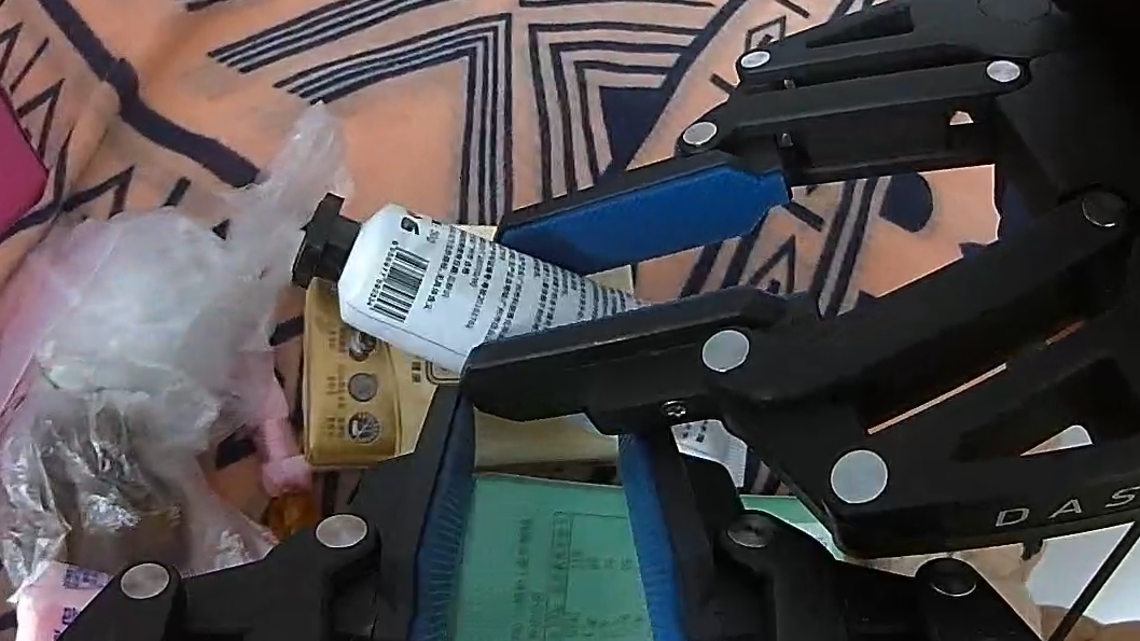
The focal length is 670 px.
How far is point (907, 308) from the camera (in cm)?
7.9
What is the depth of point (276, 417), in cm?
13.0
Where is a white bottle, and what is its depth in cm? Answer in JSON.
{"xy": [430, 288], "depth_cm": 11.7}
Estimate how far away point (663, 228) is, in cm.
12.9
